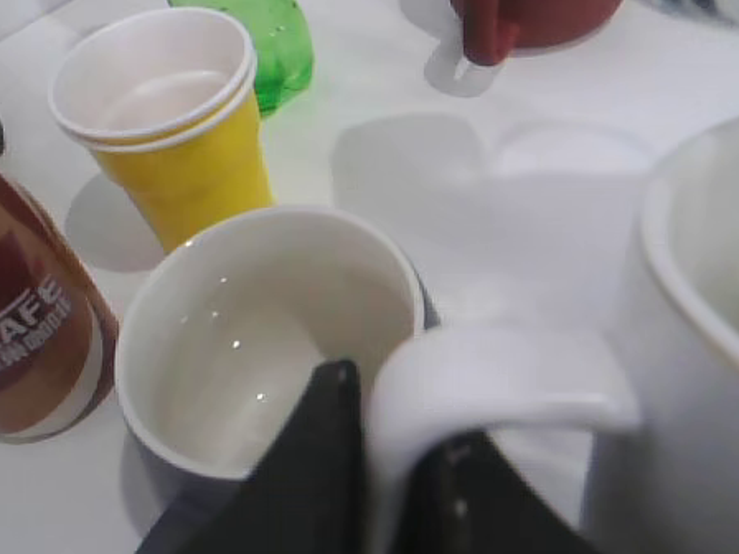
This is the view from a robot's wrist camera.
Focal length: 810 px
Between the spot at 456,297 and the dark grey mug at 266,335, what's the distance? I need it in inches. Tell me briefly.
approx 3.1 inches

How far does the camera sit from the dark grey mug at 266,335? I need it in inches. Tell me briefly.
10.0 inches or so.

Compare the spot at 373,129 with the spot at 500,546: which one is closer to the camera? Tell me briefly.
Pretty sure it's the spot at 500,546.

What's the distance from my viewpoint to the spot at 584,205? I need it in inches. Tell me briefly.
That's 12.6 inches.

Quick one: depth of the spot at 560,112? I need it in inches. Tell me briefly.
14.0 inches from the camera.

Tell me how far into the scene the spot at 157,14 sits, measured from the camera. I need it in inches. Tell me briefly.
About 11.9 inches from the camera.

How far does the spot at 456,297 lie from the point of view of this shot? I need it in inches. Tell me briefly.
Its depth is about 11.8 inches.

